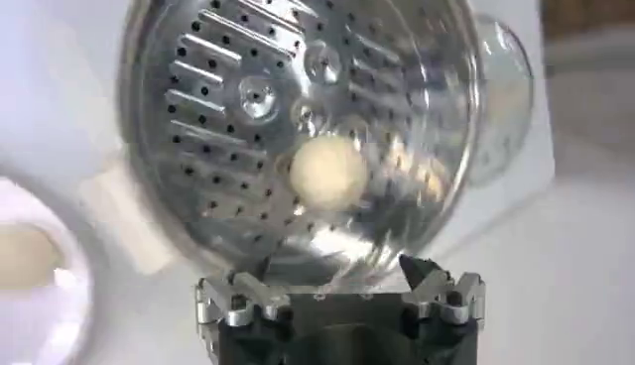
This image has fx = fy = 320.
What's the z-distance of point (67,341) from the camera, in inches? It's roughly 14.7 inches from the lens.
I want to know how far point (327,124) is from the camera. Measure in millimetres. About 314 millimetres from the camera.
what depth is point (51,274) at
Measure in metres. I'd say 0.358 metres.
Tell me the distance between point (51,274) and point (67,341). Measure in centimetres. Straight line: 8.5 centimetres.
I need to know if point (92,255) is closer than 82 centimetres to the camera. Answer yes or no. Yes.
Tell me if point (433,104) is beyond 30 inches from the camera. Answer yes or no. No.
